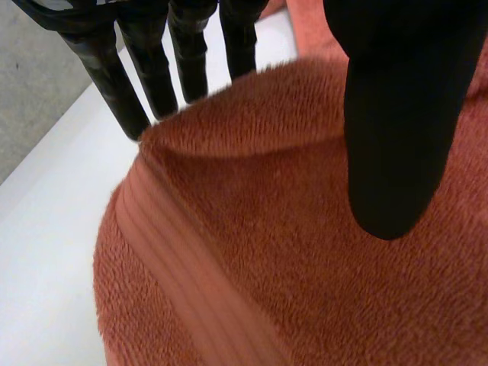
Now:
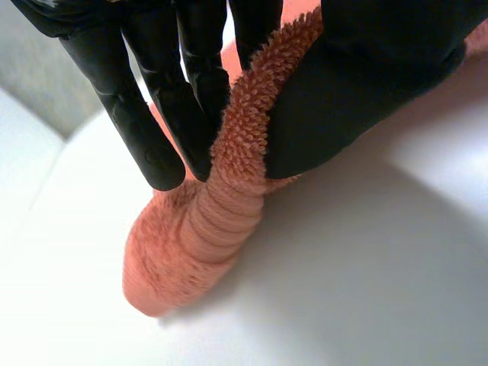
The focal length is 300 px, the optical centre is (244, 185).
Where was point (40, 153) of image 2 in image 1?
out of view
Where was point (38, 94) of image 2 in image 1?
out of view
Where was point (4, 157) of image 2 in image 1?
out of view
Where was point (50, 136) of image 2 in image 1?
out of view
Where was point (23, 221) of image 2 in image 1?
out of view
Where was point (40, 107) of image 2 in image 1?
out of view
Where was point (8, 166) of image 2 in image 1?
out of view
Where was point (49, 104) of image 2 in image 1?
out of view
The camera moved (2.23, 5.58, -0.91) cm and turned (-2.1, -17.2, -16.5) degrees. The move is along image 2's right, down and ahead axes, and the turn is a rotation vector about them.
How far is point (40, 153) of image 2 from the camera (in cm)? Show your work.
Match in image 1: out of view, so can't triangulate
Depth ≈ 56.4 cm
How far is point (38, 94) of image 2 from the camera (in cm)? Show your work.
Match in image 1: out of view, so can't triangulate
Depth ≈ 60.6 cm
